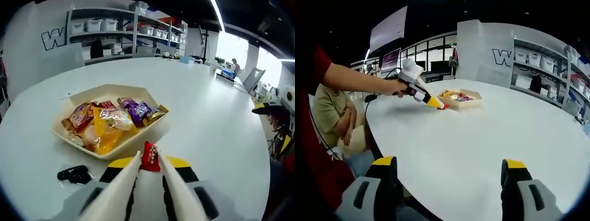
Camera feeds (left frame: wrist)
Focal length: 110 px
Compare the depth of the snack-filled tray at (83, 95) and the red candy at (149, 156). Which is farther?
snack-filled tray

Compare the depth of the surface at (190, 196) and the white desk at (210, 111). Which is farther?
white desk at (210, 111)

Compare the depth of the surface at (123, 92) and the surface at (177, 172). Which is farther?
surface at (123, 92)

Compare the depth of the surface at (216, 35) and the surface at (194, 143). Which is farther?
surface at (216, 35)

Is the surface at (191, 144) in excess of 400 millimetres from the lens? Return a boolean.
false

